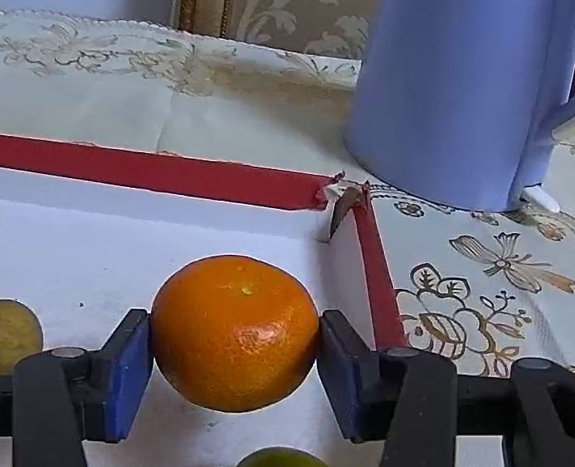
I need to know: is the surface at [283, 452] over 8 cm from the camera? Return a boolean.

True

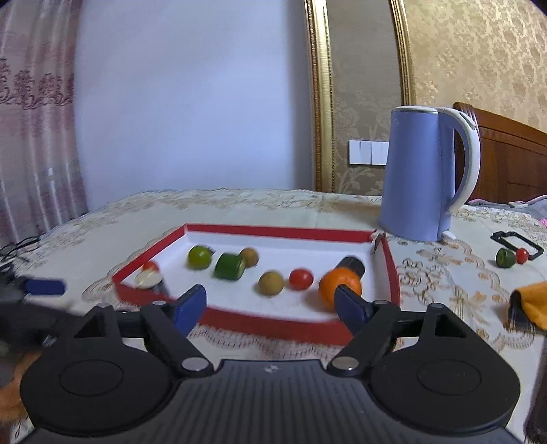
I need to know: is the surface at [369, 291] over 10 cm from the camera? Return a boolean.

True

